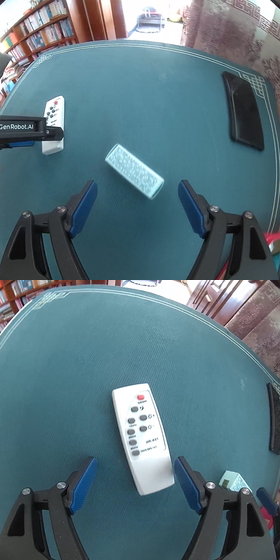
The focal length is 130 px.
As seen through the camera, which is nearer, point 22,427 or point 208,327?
point 22,427

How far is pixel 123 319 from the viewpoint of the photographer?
16.6 cm

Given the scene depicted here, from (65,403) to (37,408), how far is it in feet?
0.129

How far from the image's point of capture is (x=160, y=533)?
0.126 m

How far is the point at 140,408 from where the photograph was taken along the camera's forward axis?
0.131 metres

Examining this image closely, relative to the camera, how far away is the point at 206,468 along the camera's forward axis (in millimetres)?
151

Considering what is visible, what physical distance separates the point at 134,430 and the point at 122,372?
72 mm

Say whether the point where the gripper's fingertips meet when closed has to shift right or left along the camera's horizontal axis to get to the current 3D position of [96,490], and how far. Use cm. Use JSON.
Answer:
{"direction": "left", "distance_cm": 4.2}

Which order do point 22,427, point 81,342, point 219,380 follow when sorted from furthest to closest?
point 219,380
point 81,342
point 22,427

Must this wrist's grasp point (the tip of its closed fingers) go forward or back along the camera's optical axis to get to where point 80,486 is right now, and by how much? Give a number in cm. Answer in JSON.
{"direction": "back", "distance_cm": 5.3}

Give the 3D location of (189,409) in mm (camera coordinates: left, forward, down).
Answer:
(-62, 158, -13)

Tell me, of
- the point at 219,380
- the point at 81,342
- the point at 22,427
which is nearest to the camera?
the point at 22,427

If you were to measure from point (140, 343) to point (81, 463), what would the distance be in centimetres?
16.7

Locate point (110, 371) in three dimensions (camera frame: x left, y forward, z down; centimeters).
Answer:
(3.5, 14.8, -5.8)

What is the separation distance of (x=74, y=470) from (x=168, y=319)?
266mm

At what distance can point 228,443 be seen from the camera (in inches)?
6.42

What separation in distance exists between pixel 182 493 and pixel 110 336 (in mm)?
227

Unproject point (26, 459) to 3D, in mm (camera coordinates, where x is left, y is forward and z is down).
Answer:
(137, 113, 47)

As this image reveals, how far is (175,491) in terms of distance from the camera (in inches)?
5.49

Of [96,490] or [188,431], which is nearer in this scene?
[96,490]

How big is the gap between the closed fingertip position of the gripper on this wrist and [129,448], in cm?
1.5

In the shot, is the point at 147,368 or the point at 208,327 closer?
the point at 147,368

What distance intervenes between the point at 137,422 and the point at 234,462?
0.166 m

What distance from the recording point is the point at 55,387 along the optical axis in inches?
5.26

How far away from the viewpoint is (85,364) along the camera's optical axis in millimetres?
144

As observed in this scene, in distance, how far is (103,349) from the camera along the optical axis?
0.151 metres

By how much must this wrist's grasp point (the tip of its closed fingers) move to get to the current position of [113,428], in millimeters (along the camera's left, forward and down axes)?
(23, 10, -30)
